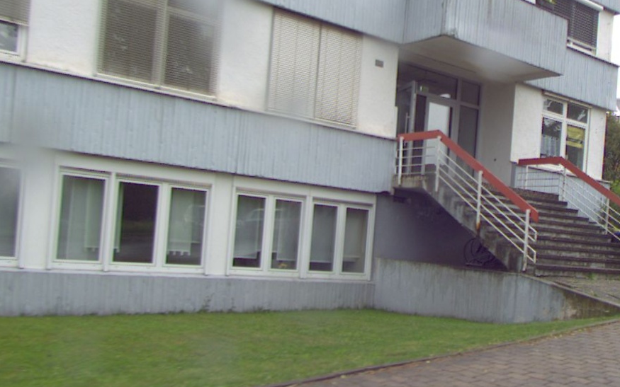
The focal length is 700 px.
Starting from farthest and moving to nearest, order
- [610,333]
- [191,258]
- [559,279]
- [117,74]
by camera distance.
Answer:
[191,258], [117,74], [559,279], [610,333]

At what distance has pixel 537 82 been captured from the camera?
58.7ft

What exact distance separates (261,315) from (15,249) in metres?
3.98

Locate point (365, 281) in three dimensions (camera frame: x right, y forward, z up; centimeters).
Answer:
(120, 1491, -182)

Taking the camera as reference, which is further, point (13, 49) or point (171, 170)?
point (171, 170)

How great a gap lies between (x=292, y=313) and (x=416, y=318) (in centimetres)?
236

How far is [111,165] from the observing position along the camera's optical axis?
1219 centimetres

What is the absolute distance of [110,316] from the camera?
37.0 feet

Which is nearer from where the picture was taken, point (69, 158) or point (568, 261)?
point (69, 158)

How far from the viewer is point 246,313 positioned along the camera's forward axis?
12.5 metres

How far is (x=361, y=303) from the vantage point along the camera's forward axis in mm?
14871

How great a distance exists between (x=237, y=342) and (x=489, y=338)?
293cm

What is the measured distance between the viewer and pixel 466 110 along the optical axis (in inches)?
754

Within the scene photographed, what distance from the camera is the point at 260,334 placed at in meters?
8.96

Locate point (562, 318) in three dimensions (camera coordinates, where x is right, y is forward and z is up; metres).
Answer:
(3.62, 9.75, -1.73)

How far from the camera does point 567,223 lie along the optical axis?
47.8 ft

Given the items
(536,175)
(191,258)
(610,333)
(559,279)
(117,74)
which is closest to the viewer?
(610,333)

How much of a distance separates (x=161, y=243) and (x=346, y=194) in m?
4.05

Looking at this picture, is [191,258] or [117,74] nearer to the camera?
[117,74]

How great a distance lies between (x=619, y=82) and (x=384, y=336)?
47.1 ft

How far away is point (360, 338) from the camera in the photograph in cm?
886

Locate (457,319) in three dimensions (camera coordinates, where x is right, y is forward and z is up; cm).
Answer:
(253, 1175, -207)

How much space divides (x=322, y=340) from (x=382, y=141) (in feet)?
23.7
